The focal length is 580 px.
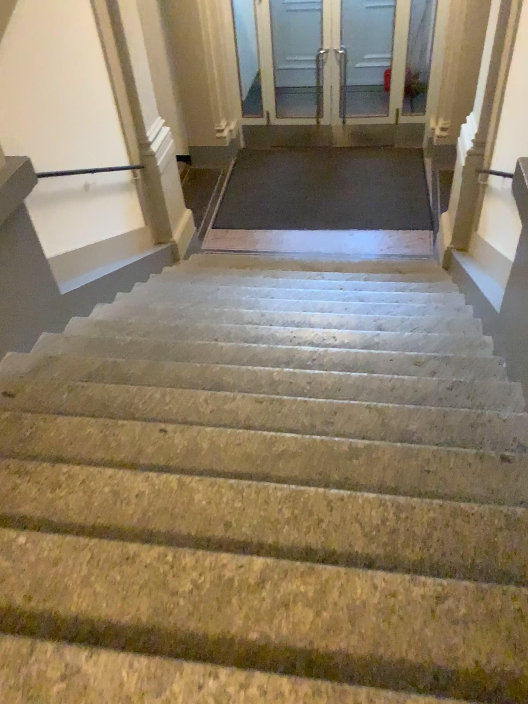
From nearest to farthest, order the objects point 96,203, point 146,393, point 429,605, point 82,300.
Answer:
point 429,605 < point 146,393 < point 82,300 < point 96,203

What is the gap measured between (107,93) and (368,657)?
14.5ft

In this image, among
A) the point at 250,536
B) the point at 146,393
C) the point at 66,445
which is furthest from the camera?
the point at 146,393

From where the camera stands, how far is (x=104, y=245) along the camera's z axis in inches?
179

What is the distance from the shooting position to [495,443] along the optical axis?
2260mm

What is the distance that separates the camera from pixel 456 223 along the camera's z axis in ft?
15.7

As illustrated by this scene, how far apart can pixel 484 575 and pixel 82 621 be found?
1061mm

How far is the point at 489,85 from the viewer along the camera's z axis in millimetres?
4266

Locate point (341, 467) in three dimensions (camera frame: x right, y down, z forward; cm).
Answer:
(28, 44, 209)

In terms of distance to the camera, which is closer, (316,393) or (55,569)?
(55,569)

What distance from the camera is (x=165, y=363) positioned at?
3.06 meters

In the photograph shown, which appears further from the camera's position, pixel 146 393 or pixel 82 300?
pixel 82 300

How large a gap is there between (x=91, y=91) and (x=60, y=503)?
3.41 metres

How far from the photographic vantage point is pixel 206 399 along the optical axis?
2654 millimetres

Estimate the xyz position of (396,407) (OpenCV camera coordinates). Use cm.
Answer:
(59, 28, 260)

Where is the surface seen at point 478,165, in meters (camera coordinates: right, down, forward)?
(1.68, -1.40, 4.53)

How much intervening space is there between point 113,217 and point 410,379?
2.92m

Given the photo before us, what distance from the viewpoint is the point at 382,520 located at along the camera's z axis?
5.81ft

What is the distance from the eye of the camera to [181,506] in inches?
73.0

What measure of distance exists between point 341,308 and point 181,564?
282 centimetres

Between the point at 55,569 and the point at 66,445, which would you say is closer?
the point at 55,569

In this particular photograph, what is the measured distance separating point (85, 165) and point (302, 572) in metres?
3.59

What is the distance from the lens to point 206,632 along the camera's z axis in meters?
1.42
